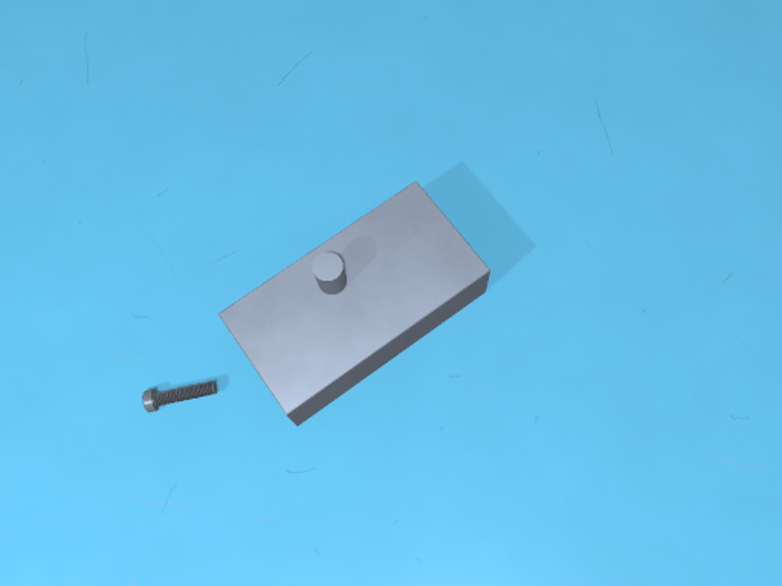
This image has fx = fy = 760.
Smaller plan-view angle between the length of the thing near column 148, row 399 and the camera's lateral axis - 12 degrees
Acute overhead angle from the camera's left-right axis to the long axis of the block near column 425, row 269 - 36 degrees
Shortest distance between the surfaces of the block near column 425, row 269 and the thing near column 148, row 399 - 0.023 metres
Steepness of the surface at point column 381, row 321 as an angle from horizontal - 0 degrees
